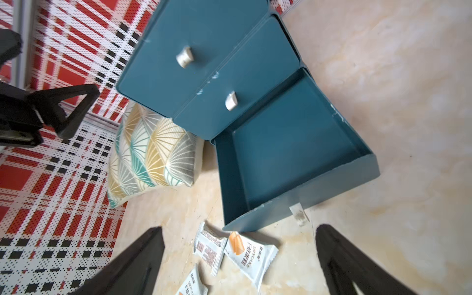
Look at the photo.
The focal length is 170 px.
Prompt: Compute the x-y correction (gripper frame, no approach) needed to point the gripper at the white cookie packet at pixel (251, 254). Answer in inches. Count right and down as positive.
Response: [0.7, 5.6]

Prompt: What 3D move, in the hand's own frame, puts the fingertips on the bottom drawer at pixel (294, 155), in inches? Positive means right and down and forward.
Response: [3.4, 1.6, 6.4]

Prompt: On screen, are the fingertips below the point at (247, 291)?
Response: no

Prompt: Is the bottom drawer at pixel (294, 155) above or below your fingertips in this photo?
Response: above

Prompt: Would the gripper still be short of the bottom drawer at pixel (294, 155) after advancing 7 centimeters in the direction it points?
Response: yes

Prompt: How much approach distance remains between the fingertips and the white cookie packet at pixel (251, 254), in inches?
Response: 3.2

